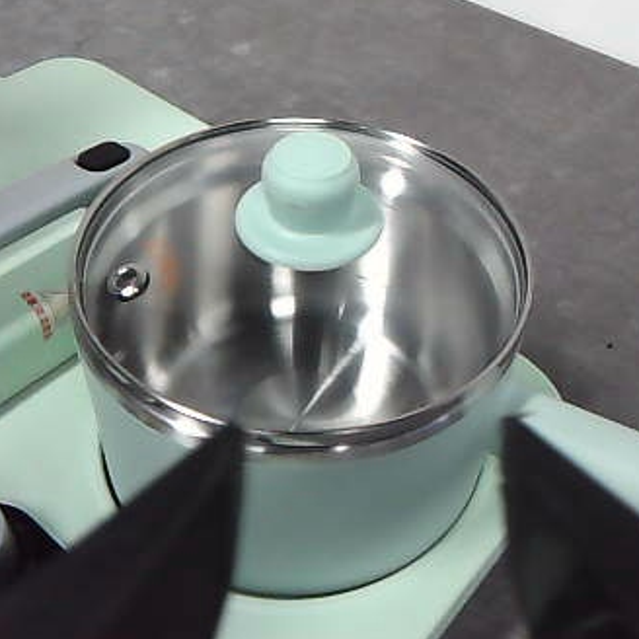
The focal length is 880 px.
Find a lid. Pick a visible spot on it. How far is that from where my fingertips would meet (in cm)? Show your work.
Where the fingertips would meet: at (377, 449), depth ≈ 12.3 cm
Lid: at (226, 318), depth ≈ 33.5 cm
Forward = object depth − fingertip depth = 33.5 − 12.3 = 21.2 cm
Right of the fingertips ≈ -5.6 cm
Down from the fingertips ≈ 0.1 cm
Distance = √(forward² + right² + down²) = √(21.2² + (-5.6)² + 0.1²) = 21.9 cm
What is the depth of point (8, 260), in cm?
35.2
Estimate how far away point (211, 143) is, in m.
0.342
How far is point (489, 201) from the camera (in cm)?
32.9
